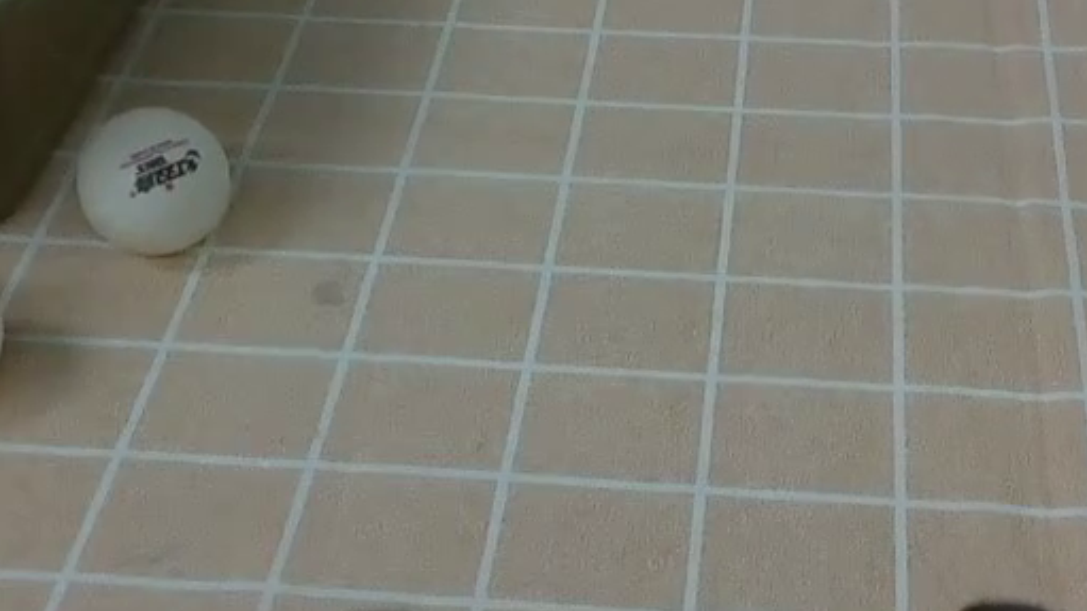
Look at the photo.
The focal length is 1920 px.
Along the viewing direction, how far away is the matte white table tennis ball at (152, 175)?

Approximately 508 millimetres.

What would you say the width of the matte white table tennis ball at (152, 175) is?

Approximately 39 millimetres.

